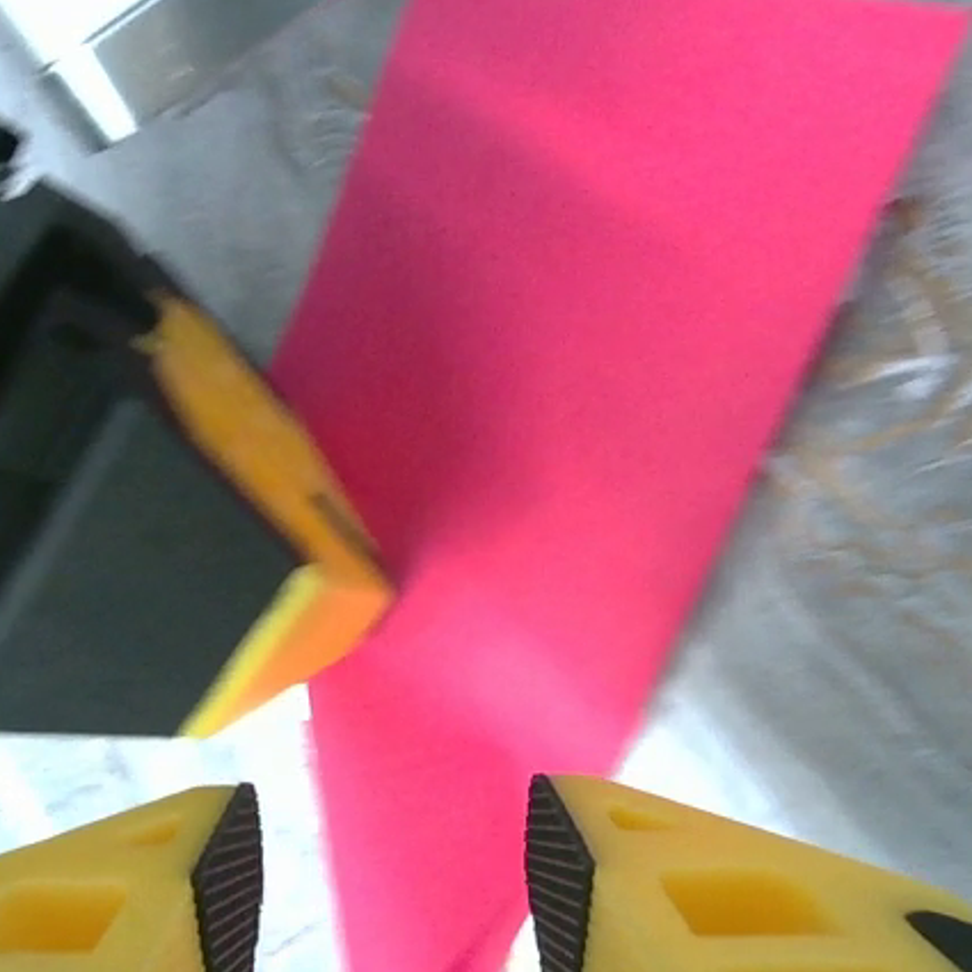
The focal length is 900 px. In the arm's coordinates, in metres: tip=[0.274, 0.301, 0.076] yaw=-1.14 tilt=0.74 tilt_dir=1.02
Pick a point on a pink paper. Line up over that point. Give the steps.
Pink paper: at (618, 186)
Going straight down, the gripper lands at: (564, 744)
Gap right in the image ≈ 0.015 m
Gap up in the image ≈ 0.093 m
Image right, in the arm's axes = (cos(yaw), sin(yaw)) = (cos(-1.14), sin(-1.14)) = (0.418, -0.909)
Image up, in the arm's axes = (-sin(yaw), cos(yaw)) = (0.909, 0.418)
Move = gap right * image right + gap up * image up = 0.015 * (0.418, -0.909) + 0.093 * (0.909, 0.418) = (0.091, 0.025) m
New position = tip + move = (0.274, 0.301) + (0.091, 0.025) = (0.365, 0.326) m
Length of the move = sqrt(0.091^2 + 0.025^2) = 0.094 m
Already lined up (within 0.02 m)? 0.094 >= 0.02, so no
